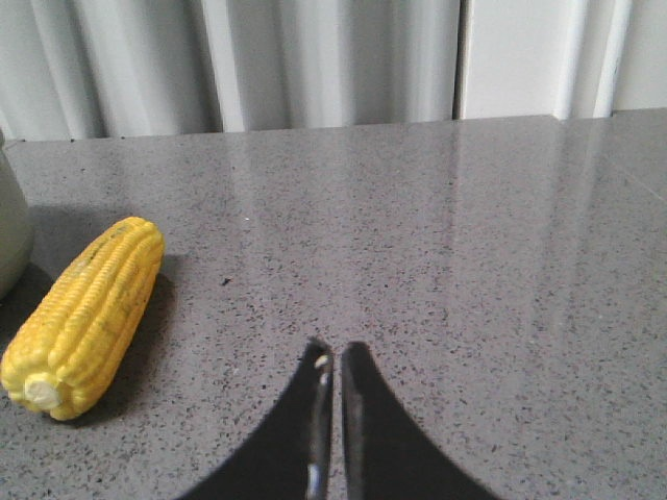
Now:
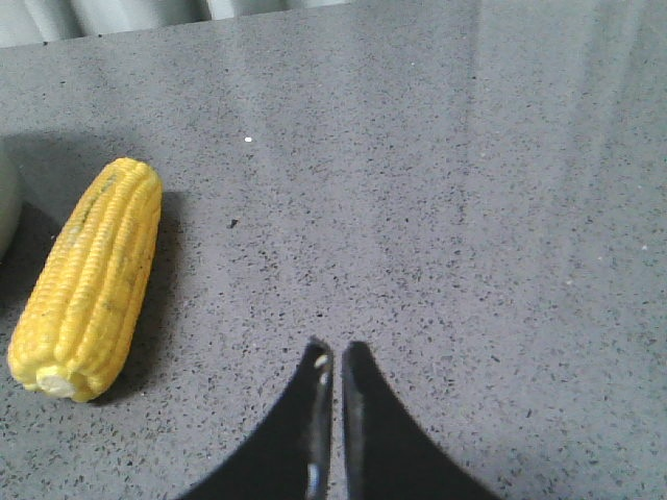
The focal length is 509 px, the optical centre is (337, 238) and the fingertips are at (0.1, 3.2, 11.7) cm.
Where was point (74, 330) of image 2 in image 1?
[70, 339]
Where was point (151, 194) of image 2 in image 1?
[154, 247]
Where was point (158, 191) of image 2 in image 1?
[161, 247]
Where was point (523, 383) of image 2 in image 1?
[489, 423]
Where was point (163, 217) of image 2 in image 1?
[161, 272]
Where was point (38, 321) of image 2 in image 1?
[37, 329]
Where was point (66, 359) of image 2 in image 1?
[57, 366]
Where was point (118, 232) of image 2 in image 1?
[121, 269]
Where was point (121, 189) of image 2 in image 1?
[128, 237]
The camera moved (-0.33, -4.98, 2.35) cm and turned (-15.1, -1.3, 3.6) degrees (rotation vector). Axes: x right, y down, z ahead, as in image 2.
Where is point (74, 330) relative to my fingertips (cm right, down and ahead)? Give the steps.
Match in image 1: (70, 339)
Lens distortion: small
Corrected for the turn = (70, 339) rotated by (15.1, 1.3, -3.6) degrees = (92, 219)
Parallax in y = 219 - 330 = -111 px
Pixels from centre = 219 - 238 = -19 px
Depth = (focal length · move down - pixels from centre · move ahead) / parallax = (509 · (-4.98) - (-19) · 2.35) / (-111) = (-2534.82 - (-44.65)) / (-111) = -2490.17 / (-111) = 22.4 cm
Right of the camera = (x - centre x) · depth / focal length = (74 - 337) · 22.4 / 509 = -11.6 cm
Down from the camera = (y - centre y) · depth / focal length = (330 - 238) · 22.4 / 509 = 4.0 cm
Offset = (right, down, depth) - fingertips = (-11.6, 4.0, 22.4) - (0.1, 3.2, 11.7) = (-11.7, 0.8, 10.7) cm
Would closing now pinch that exact spot? no
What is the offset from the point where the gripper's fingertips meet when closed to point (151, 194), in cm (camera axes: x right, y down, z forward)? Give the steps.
Match in image 1: (154, 247)
Lens distortion: small
Corrected for the turn = (154, 247) rotated by (15.1, 1.3, -3.6) degrees = (159, 122)
Parallax in y = 122 - 194 = -72 px
Pixels from centre = 122 - 238 = -116 px
Depth = (focal length · move down - pixels from centre · move ahead) / parallax = (509 · (-4.98) - (-116) · 2.35) / (-72) = (-2534.82 - (-272.6)) / (-72) = -2262.22 / (-72) = 31.4 cm
Right of the camera = (x - centre x) · depth / focal length = (151 - 337) · 31.4 / 509 = -11.5 cm
Down from the camera = (y - centre y) · depth / focal length = (194 - 238) · 31.4 / 509 = -2.7 cm
Offset = (right, down, depth) - fingertips = (-11.5, -2.7, 31.4) - (0.1, 3.2, 11.7) = (-11.6, -5.9, 19.7) cm
Would closing now pinch that exact spot? no
